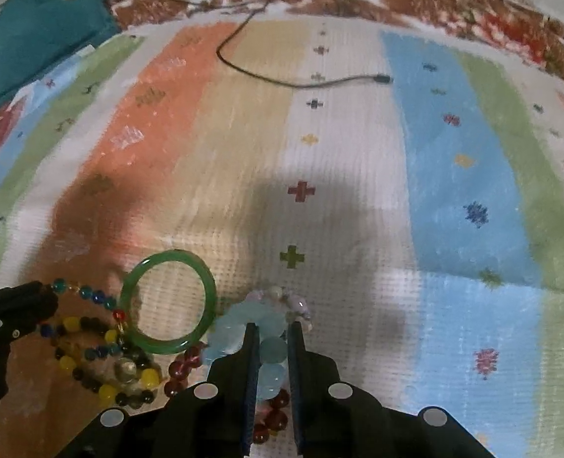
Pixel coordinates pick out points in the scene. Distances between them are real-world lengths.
Query: Let me check the distance from the spot at pixel (347, 111) to the spot at pixel (375, 353).
Result: About 218 millimeters
Query: What's the depth to the spot at pixel (117, 224)?
Result: About 226 millimeters
Query: Would you say the spot at pixel (375, 353) or the spot at pixel (235, 39) is farther from the camera?
Result: The spot at pixel (235, 39)
Query: Estimate depth: the spot at pixel (347, 111).
Result: About 274 millimeters
Query: Is the spot at pixel (140, 433) further away from the camera than the spot at pixel (406, 36)?
Result: Nope
